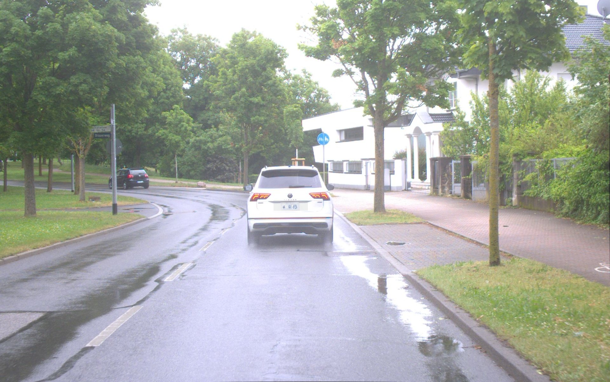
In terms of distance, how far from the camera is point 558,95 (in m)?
44.5

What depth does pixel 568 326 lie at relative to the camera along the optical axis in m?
10.1

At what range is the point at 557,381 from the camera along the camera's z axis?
7744mm

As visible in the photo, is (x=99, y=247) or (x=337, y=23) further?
(x=337, y=23)

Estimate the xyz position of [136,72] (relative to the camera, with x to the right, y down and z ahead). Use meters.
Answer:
(-5.23, -3.56, 34.17)

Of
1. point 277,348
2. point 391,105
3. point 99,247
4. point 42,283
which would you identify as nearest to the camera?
point 277,348

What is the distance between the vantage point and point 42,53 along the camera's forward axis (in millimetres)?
35082

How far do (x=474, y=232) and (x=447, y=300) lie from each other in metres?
12.8

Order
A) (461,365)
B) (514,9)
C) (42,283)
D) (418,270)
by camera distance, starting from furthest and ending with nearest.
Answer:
(418,270) > (42,283) > (514,9) > (461,365)

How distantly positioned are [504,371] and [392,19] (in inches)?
853

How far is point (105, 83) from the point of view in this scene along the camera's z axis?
33.2 m

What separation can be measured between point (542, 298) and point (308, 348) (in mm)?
3550

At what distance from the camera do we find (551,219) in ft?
96.7

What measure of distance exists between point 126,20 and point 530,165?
13.3m

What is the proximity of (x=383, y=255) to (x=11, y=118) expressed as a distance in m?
16.3

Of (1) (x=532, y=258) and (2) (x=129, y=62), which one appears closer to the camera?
(1) (x=532, y=258)

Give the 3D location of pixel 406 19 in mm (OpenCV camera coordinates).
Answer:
(2898, -4665, 30574)

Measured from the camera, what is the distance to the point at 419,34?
112 ft

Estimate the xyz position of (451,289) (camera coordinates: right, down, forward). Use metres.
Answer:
(1.84, 1.26, 13.48)

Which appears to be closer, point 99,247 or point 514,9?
point 514,9

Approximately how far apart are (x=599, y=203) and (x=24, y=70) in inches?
662

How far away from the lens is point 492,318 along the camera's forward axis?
35.8 feet

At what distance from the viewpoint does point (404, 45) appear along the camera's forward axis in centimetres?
3361
